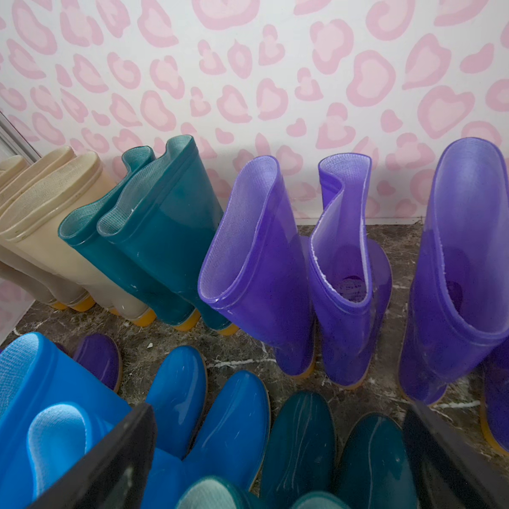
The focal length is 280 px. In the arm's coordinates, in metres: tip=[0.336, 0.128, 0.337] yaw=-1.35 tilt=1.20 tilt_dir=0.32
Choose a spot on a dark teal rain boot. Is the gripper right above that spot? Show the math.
Dark teal rain boot: pixel (162, 219)
Where the gripper would land: (342, 494)
Gap right in the image ≈ -0.157 m
Gap up in the image ≈ 0.219 m
Image right, in the arm's axes = (cos(yaw), sin(yaw)) = (cos(-1.35), sin(-1.35)) = (0.219, -0.976)
Image up, in the arm's axes = (-sin(yaw), cos(yaw)) = (0.976, 0.219)
Move = gap right × image right + gap up × image up = -0.157 × (0.219, -0.976) + 0.219 × (0.976, 0.219) = (0.179, 0.201) m
Target = tip + move = (0.336, 0.128) + (0.179, 0.201) = (0.515, 0.329) m
Distance to move = √(0.179² + 0.201²) = 0.269 m
Lined up (within 0.02 m)? 0.269 ≥ 0.02, so no
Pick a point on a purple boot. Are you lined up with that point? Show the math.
Purple boot: pixel (354, 310)
Where the gripper would land: (342, 494)
Gap right in the image ≈ 0.035 m
Gap up in the image ≈ 0.073 m
Image right, in the arm's axes = (cos(yaw), sin(yaw)) = (cos(-1.35), sin(-1.35)) = (0.219, -0.976)
Image up, in the arm's axes = (-sin(yaw), cos(yaw)) = (0.976, 0.219)
Move = gap right × image right + gap up × image up = 0.035 × (0.219, -0.976) + 0.073 × (0.976, 0.219) = (0.079, -0.018) m
Target = tip + move = (0.336, 0.128) + (0.079, -0.018) = (0.415, 0.110) m
Distance to move = √(0.079² + (-0.018)²) = 0.081 m
Lined up (within 0.02 m)? 0.081 ≥ 0.02, so no
